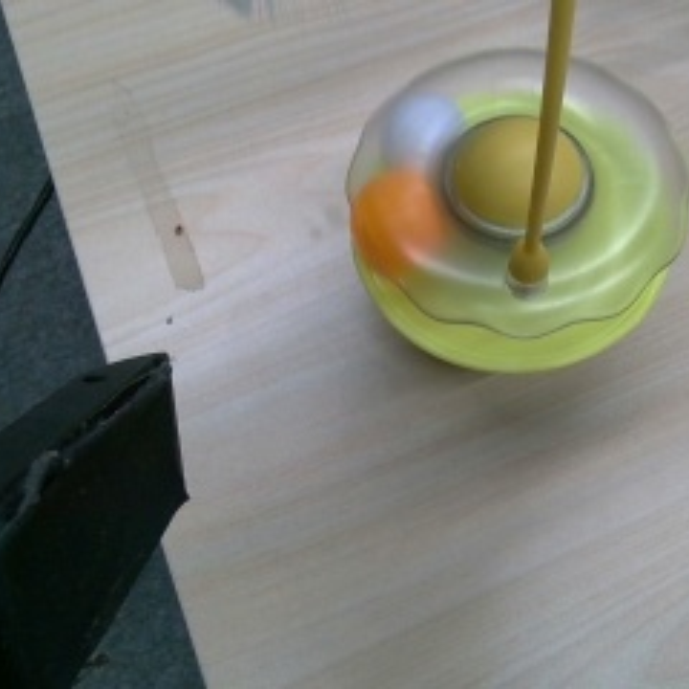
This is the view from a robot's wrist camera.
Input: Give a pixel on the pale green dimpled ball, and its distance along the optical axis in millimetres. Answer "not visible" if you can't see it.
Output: not visible
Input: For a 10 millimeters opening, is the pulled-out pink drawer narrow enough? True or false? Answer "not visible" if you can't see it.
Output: not visible
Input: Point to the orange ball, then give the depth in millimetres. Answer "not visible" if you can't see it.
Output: (394, 219), 153 millimeters
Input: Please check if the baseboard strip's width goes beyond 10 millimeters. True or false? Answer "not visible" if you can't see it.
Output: not visible
